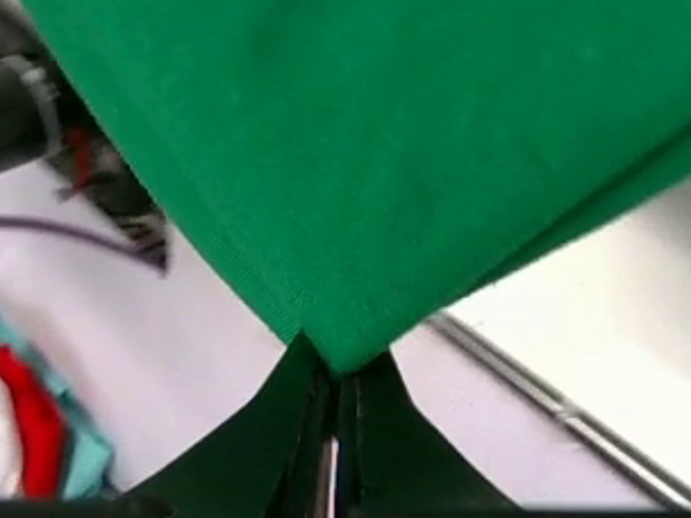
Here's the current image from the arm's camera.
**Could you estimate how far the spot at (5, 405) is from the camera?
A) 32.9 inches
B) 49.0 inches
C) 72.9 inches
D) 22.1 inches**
A

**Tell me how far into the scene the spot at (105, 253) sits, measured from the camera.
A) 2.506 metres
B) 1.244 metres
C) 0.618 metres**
C

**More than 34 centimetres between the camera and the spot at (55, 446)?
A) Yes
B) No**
A

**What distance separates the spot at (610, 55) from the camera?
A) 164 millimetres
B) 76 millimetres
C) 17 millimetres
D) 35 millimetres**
A

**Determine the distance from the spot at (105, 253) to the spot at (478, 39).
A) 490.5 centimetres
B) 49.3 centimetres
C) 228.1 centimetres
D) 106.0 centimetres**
B

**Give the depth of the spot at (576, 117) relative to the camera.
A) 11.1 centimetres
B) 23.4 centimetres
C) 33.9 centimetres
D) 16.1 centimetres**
D

